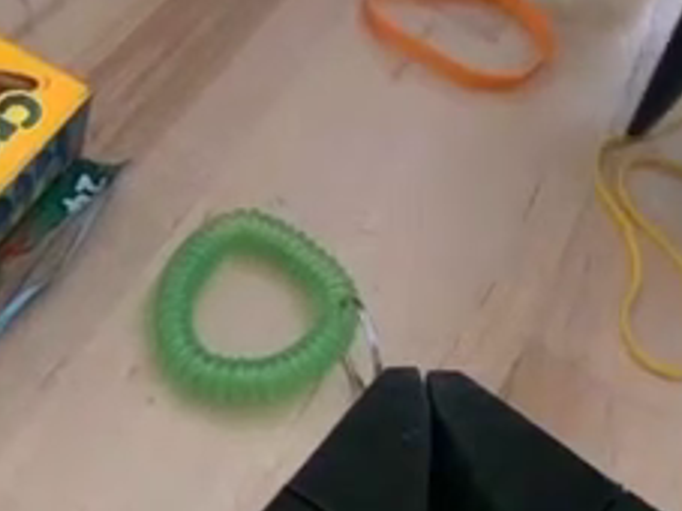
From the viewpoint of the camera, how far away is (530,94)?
1.042 ft

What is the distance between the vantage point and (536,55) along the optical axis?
1.083 ft

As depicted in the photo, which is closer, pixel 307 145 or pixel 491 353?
pixel 491 353

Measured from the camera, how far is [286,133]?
0.900 ft

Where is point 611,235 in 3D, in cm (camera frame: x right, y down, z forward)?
(8.0, -0.6, 29.0)

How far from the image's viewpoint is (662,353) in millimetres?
269

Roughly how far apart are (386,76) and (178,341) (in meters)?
0.12

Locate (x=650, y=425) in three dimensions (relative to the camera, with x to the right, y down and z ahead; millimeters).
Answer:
(80, 44, 253)

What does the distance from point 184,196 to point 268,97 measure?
0.155 ft

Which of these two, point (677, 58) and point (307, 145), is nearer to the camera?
point (307, 145)

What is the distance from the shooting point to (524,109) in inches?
12.27

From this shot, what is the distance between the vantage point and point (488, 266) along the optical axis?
268 millimetres

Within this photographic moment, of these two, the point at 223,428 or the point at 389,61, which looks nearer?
the point at 223,428

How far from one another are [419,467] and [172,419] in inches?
5.58

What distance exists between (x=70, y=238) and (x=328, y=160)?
78mm

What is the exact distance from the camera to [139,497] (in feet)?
0.66

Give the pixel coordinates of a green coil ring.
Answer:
[256, 305]

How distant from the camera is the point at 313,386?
0.23 meters
